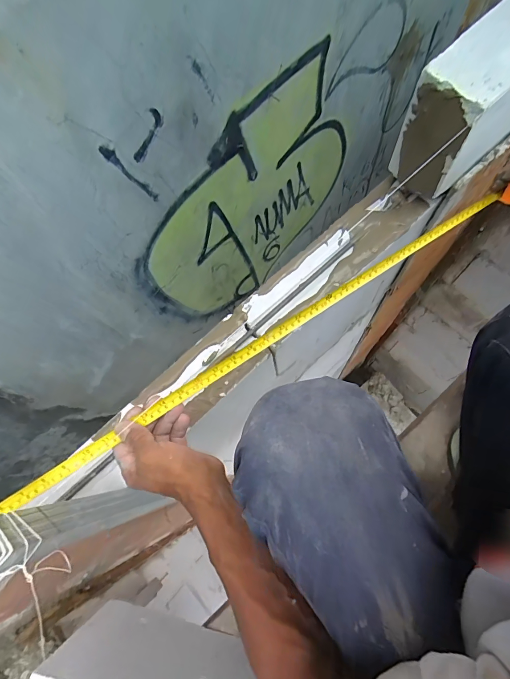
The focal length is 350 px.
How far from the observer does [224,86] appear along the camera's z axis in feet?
3.914

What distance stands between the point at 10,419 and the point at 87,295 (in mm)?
696

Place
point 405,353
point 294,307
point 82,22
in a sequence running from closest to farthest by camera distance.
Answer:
point 294,307 < point 82,22 < point 405,353

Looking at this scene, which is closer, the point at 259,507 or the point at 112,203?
the point at 259,507

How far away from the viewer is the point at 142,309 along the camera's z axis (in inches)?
67.02

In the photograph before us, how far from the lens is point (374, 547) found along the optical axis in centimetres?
22.2

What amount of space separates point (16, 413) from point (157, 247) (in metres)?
0.935

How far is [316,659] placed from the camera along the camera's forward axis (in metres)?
0.272

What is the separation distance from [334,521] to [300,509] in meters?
0.024

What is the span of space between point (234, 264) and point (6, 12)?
4.161 ft

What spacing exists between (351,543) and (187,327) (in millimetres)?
2004

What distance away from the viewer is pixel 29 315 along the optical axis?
49.70 inches

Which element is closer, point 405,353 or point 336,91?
point 336,91

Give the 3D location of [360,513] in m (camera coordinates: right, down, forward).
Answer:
(0.071, 0.116, 0.219)

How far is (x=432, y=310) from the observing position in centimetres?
138.4

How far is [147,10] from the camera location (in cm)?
95.5

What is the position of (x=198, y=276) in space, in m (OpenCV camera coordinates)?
(-0.263, -0.288, 1.784)

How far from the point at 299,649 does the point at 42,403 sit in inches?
66.55

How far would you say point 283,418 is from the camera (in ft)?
0.808

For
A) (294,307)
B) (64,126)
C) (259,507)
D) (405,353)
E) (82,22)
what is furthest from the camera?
(405,353)

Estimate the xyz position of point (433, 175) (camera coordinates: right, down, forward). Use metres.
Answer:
(0.278, -0.247, 0.552)

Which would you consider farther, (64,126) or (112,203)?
(112,203)

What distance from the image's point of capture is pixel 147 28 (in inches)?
38.34
